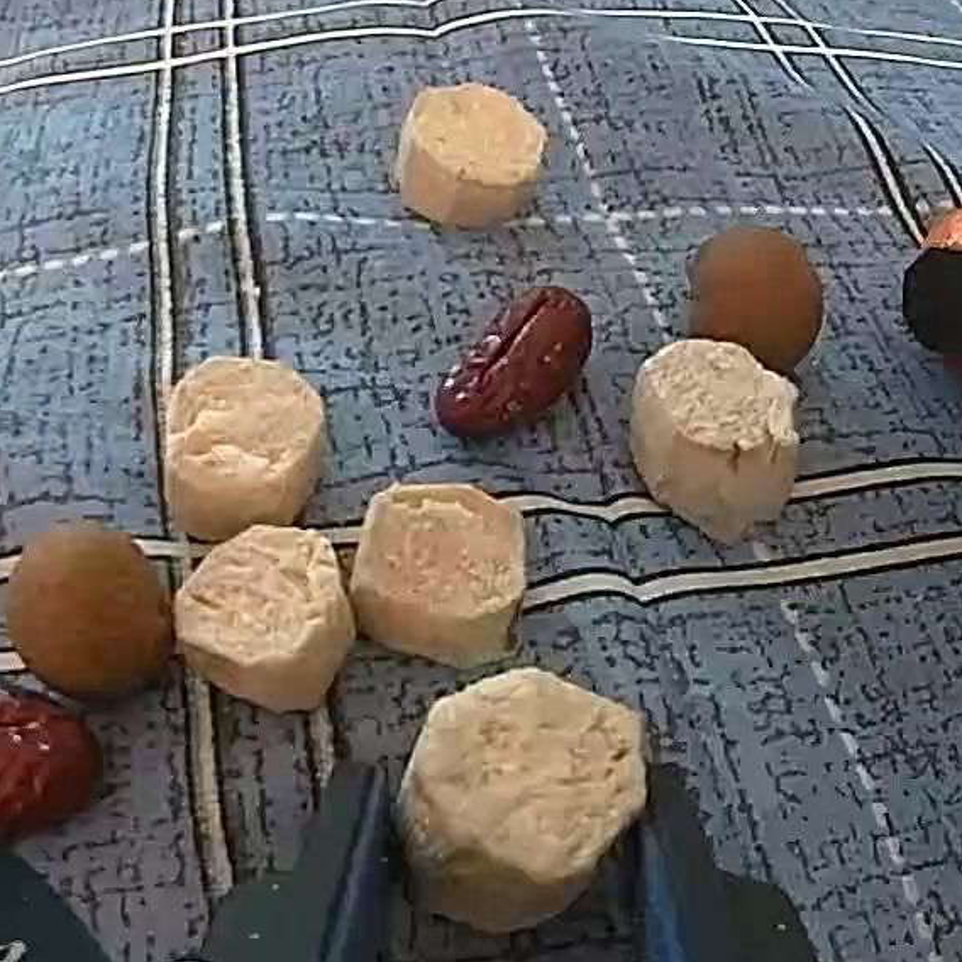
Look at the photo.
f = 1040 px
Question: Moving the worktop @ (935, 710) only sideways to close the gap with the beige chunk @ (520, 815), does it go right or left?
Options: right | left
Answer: left

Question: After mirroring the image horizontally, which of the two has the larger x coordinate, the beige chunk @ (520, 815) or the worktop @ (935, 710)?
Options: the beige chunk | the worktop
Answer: the beige chunk

